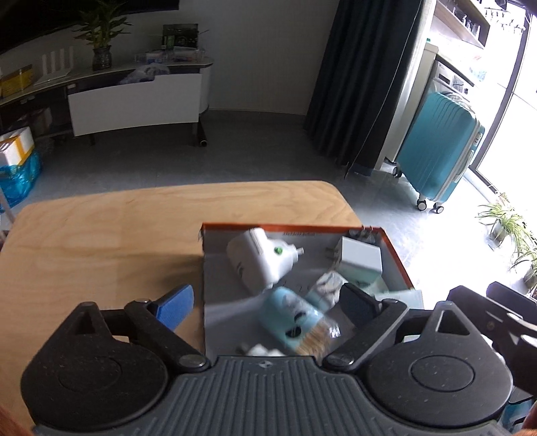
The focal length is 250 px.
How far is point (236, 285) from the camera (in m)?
0.26
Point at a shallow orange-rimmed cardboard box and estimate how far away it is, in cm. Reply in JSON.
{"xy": [396, 258], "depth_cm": 27.2}
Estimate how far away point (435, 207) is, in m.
1.20
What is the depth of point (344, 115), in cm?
111.9
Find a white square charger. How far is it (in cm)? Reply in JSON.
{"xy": [361, 256], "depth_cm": 25.0}
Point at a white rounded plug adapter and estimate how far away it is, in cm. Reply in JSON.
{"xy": [254, 258], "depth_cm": 23.0}
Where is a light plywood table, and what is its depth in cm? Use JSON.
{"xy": [100, 241], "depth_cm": 25.8}
